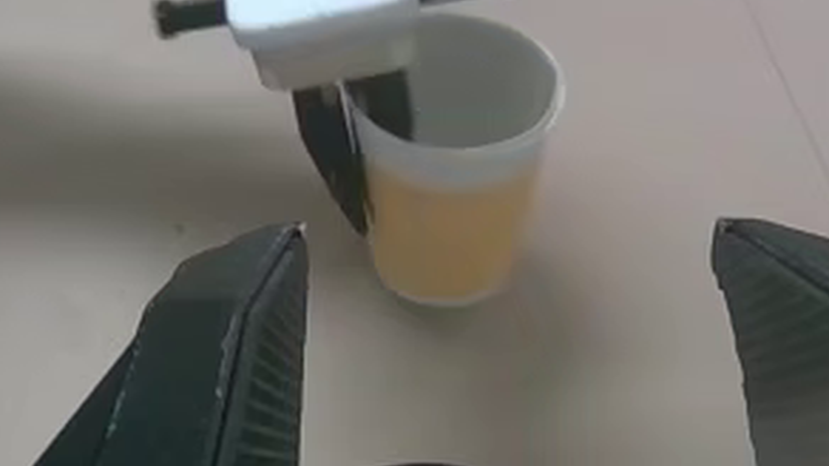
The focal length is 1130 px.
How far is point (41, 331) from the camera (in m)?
0.381
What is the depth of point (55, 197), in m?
0.413
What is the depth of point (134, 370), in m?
0.074
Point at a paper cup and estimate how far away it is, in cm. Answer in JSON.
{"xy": [449, 174], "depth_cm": 34.6}
